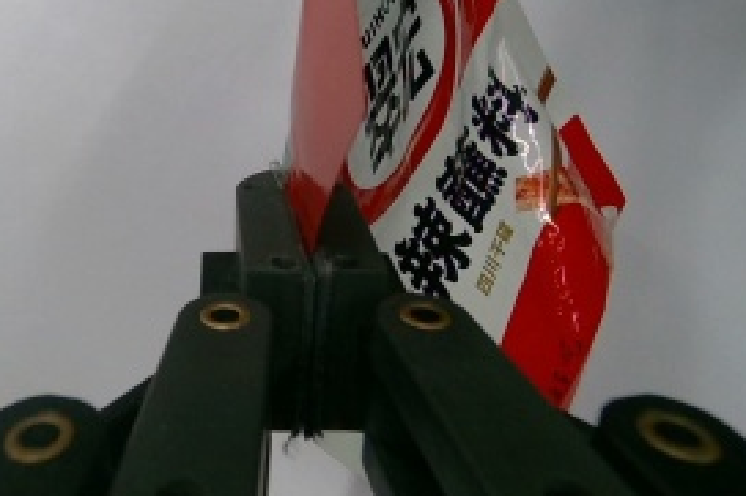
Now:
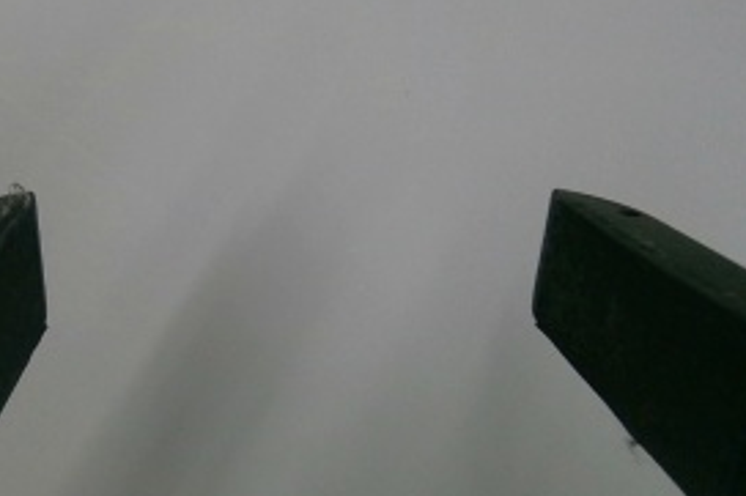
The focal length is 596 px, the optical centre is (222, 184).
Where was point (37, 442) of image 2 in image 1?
out of view
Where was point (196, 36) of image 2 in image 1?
[152, 284]
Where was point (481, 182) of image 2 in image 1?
hidden
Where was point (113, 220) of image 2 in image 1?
hidden
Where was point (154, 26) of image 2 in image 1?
[120, 279]
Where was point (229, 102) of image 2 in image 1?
hidden
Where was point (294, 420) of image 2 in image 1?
out of view
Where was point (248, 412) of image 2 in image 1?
out of view
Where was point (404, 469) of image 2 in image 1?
out of view
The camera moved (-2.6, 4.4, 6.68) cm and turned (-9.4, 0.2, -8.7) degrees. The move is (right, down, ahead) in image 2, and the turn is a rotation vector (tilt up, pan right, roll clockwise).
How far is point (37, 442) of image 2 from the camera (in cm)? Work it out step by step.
Same point in image 1: out of view, so can't triangulate
Estimated depth ≈ 14.8 cm
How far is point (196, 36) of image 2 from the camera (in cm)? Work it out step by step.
Same point in image 1: (152, 284)
Lens distortion: small
Corrected for the turn = (152, 284) rotated by (9.4, -0.2, 8.7) degrees = (144, 174)
Shift in y = 174 - 36 = 138 px
Pixels from centre = 174 - 184 = -10 px
Depth = (focal length · move down - pixels from centre · move ahead) / shift = (596 · 4.4 - (-10) · 6.68) / 138 = (2622.4 - (-66.8)) / 138 = 2689.2 / 138 = 19.5 cm
